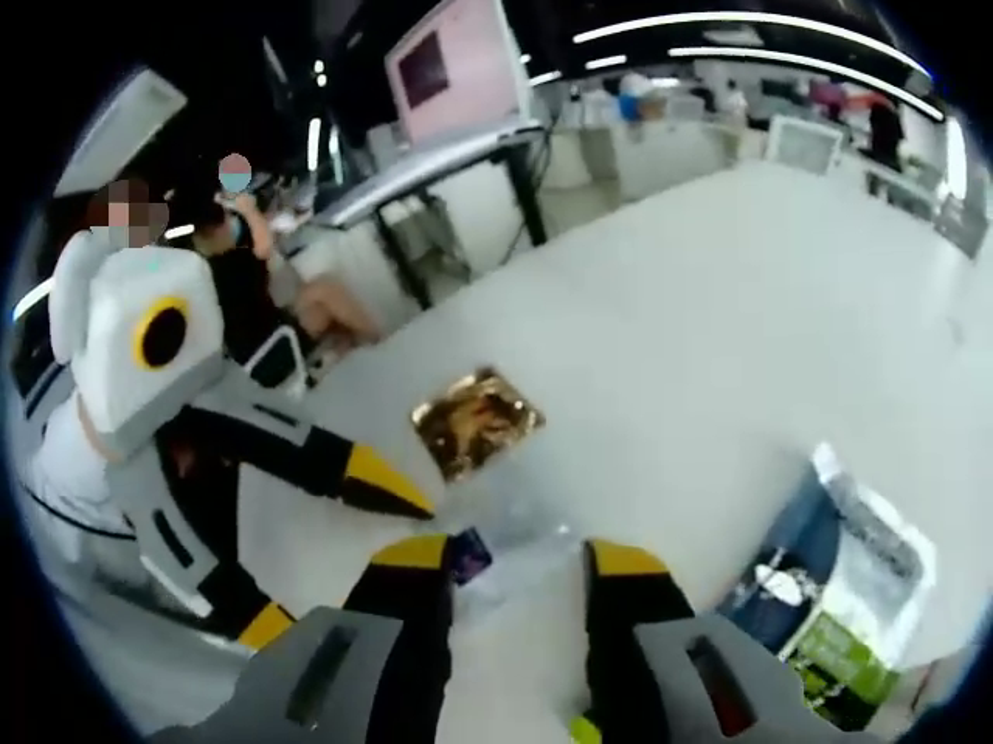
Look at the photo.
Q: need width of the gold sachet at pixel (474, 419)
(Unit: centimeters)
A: 6.1
